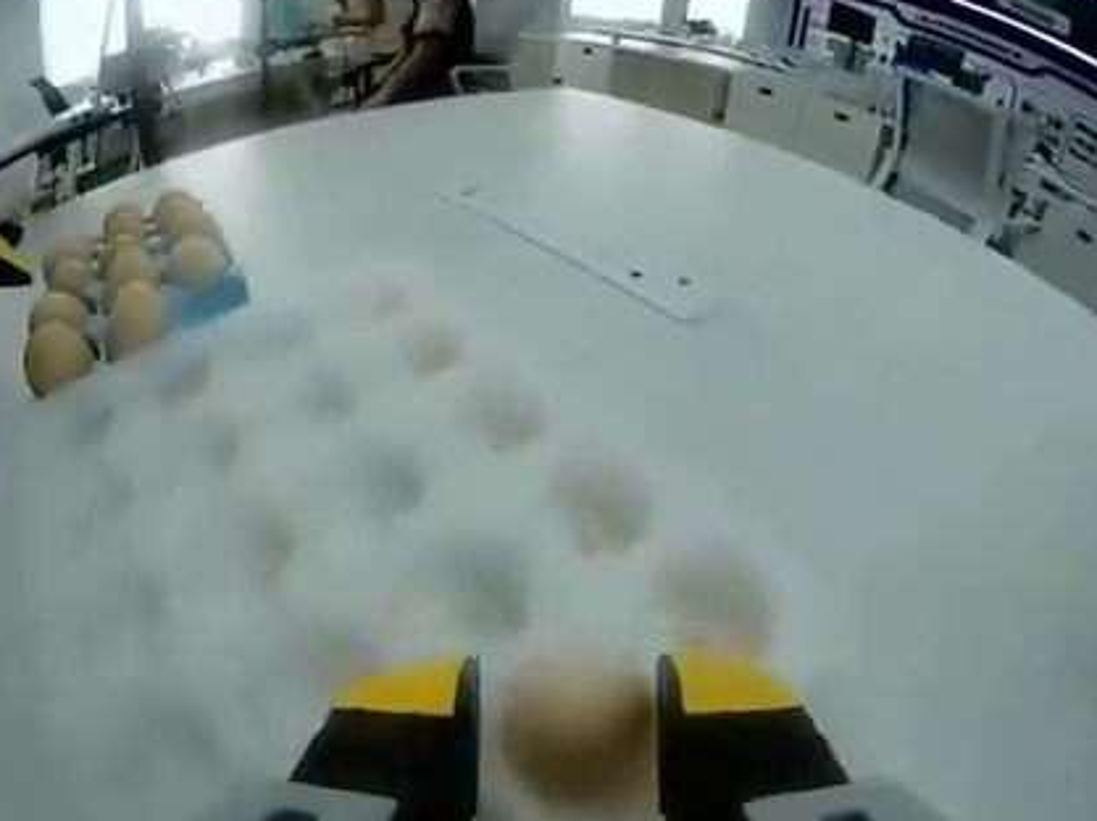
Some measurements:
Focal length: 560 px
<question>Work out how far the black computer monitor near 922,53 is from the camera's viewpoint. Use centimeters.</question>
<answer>361.9 cm</answer>
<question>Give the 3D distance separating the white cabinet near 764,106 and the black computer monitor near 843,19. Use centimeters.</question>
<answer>337.9 cm</answer>
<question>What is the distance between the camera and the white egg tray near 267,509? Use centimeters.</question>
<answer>16.5 cm</answer>
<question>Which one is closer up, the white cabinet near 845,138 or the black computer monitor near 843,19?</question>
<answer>the white cabinet</answer>
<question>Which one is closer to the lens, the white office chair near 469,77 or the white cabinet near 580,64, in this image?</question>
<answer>the white office chair</answer>
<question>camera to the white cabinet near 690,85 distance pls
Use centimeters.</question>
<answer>307.6 cm</answer>
